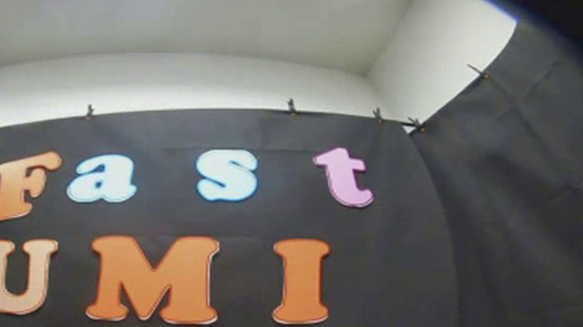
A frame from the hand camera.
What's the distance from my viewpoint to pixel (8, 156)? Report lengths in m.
0.970

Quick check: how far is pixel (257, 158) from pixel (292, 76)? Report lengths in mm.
1375

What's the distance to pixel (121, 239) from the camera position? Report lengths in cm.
89.7

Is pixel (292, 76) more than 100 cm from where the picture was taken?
yes

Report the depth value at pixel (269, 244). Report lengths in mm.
1004

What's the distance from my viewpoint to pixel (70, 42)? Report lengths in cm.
183.0

